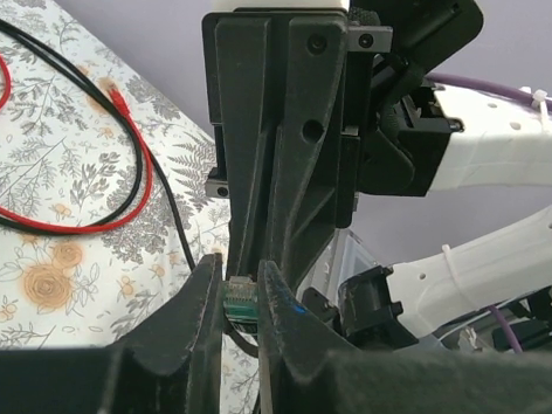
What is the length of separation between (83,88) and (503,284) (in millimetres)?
524

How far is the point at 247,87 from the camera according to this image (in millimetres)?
184

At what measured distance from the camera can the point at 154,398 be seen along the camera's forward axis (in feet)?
0.145

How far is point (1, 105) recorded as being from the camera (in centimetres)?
46.3

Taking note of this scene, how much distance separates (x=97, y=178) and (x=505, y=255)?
1.378 ft

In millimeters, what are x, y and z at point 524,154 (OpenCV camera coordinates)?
(166, -35, 317)

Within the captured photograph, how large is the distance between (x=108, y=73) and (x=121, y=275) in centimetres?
32.0

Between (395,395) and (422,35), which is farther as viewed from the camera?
(422,35)

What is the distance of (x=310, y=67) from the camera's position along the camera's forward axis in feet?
0.586

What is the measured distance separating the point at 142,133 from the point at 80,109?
84 mm

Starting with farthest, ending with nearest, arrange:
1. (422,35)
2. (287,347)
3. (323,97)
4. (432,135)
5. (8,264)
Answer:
(8,264) > (432,135) > (422,35) > (323,97) > (287,347)

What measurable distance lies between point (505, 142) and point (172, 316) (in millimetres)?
280

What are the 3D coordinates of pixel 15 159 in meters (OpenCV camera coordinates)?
(-0.262, -0.048, 0.444)

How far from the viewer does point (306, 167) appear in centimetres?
18.0

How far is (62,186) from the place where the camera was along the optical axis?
1.522 feet

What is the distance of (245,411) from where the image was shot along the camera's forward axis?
1.496 feet

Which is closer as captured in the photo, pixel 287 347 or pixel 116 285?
pixel 287 347

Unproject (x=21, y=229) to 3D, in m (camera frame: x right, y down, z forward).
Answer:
(-0.234, 0.021, 0.405)

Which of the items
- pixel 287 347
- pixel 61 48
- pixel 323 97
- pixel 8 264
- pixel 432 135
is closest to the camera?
pixel 287 347

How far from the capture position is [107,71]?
62.5cm

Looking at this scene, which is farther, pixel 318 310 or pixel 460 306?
pixel 318 310

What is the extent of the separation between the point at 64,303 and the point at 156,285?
0.100 meters

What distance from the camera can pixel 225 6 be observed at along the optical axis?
19.3 cm
